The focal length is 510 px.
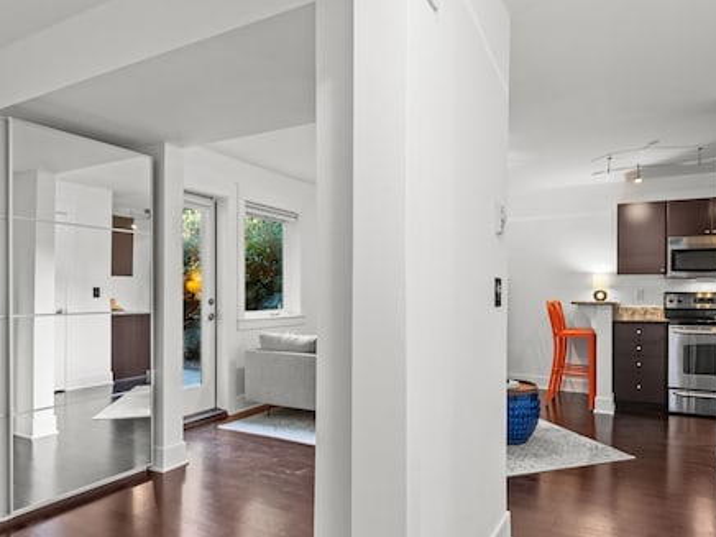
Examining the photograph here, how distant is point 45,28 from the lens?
8.93 feet

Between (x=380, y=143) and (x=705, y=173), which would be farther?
(x=705, y=173)

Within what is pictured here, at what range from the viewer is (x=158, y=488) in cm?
310

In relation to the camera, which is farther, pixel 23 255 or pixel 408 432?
pixel 23 255

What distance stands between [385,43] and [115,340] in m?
2.65

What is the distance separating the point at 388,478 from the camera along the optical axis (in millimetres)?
1377

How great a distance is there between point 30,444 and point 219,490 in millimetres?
1025

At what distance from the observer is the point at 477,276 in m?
1.96

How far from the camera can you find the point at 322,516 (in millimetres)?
1642

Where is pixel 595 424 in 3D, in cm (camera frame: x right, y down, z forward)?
(215, 141, 440)

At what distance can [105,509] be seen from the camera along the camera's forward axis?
2.81 meters

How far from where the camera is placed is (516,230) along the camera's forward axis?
643 centimetres

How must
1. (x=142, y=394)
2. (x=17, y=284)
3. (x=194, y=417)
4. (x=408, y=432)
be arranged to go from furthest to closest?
(x=194, y=417)
(x=142, y=394)
(x=17, y=284)
(x=408, y=432)

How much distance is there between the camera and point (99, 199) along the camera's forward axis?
10.5 feet

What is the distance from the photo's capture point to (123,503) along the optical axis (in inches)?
114

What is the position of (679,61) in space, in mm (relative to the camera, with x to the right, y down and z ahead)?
(1825, -1170, 2839)

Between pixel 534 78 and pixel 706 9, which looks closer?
pixel 706 9

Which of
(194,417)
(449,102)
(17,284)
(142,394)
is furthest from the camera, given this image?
(194,417)

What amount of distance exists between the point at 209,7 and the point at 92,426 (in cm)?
243

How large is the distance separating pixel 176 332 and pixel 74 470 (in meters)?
0.98

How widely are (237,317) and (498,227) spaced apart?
11.4ft

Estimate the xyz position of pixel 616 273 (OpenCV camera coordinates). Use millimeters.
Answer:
(2935, 59, 5587)

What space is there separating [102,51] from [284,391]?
304 centimetres
